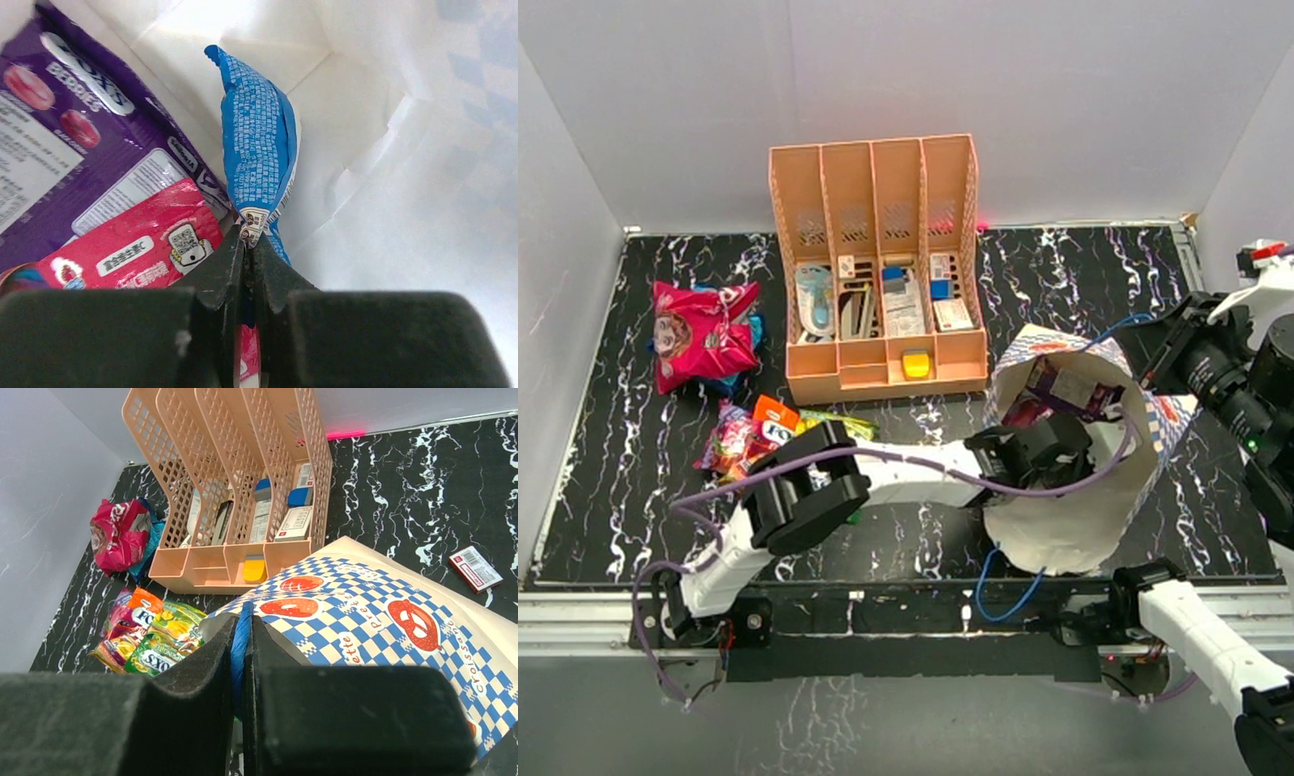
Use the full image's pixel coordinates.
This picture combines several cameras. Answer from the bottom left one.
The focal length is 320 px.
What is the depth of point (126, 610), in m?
0.652
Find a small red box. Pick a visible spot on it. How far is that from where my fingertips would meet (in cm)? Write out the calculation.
Where the fingertips would meet: pixel (242, 620), depth: about 14.9 cm
Small red box: pixel (476, 568), depth: about 47.6 cm
Ahead = object depth - fingertip depth = 47.6 - 14.9 = 32.7 cm
Right of the fingertips: about 33.5 cm
Down from the fingertips: about -4.1 cm
Total distance = sqrt(ahead^2 + right^2 + down^2) = sqrt(32.7^2 + 33.5^2 + (-4.1)^2) = 47.0 cm
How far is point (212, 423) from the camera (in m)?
0.550
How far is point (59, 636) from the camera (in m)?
0.795
